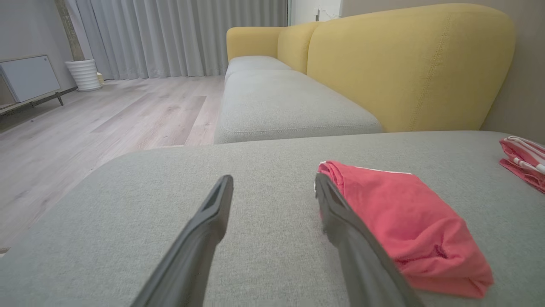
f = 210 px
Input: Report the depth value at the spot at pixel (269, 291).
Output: 192 millimetres
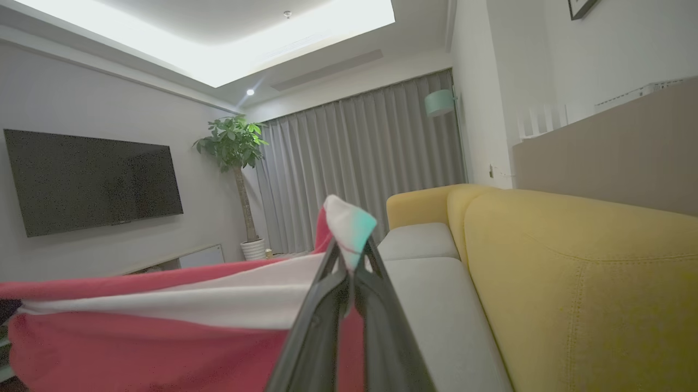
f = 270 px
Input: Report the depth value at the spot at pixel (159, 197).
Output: 2554 millimetres
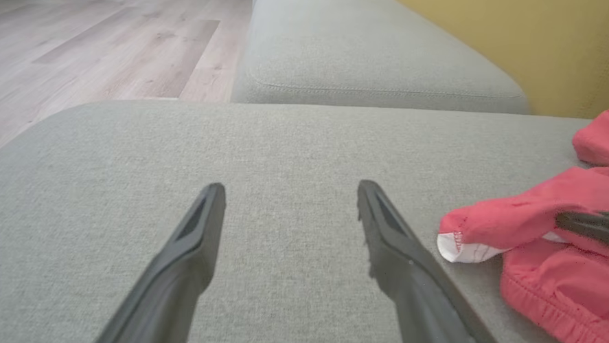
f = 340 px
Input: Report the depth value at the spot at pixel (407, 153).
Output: 331 millimetres
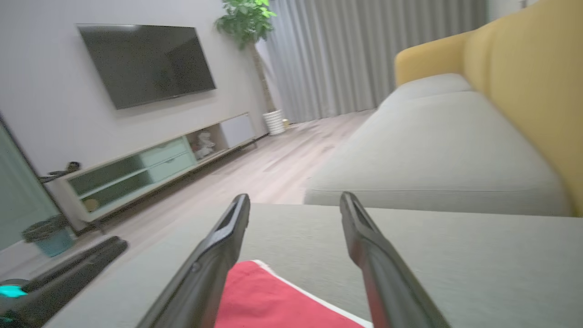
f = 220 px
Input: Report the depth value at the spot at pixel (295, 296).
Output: 207 millimetres
